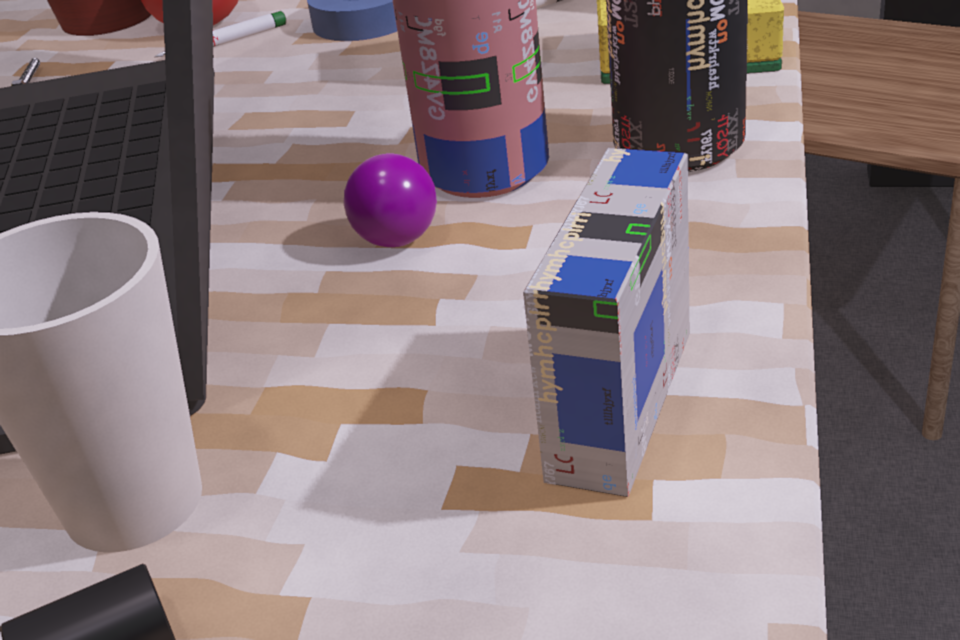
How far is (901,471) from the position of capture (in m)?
1.69

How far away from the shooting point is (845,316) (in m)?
2.00

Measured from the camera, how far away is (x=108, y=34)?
78.0cm

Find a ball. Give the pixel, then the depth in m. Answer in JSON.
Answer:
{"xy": [390, 200], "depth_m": 0.488}

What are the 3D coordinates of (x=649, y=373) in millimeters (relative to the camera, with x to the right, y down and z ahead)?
(54, 17, 380)

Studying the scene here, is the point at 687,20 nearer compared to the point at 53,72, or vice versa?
the point at 687,20

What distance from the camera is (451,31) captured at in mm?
491

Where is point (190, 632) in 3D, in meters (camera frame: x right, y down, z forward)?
(-0.085, 0.091, 0.347)

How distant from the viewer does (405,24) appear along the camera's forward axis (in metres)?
0.50

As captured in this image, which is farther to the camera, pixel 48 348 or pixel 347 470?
pixel 347 470

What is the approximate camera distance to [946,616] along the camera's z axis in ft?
4.83

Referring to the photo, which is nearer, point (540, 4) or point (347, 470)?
point (347, 470)

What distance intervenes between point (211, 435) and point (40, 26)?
50.0cm

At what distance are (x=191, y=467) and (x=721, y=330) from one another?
196 mm

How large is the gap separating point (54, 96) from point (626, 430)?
45.0 cm

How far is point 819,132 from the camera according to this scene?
1574 mm

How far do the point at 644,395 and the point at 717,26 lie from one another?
0.645 feet

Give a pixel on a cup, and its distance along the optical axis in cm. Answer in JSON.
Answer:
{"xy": [96, 379], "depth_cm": 33.5}

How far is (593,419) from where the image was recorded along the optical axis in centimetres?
35.8
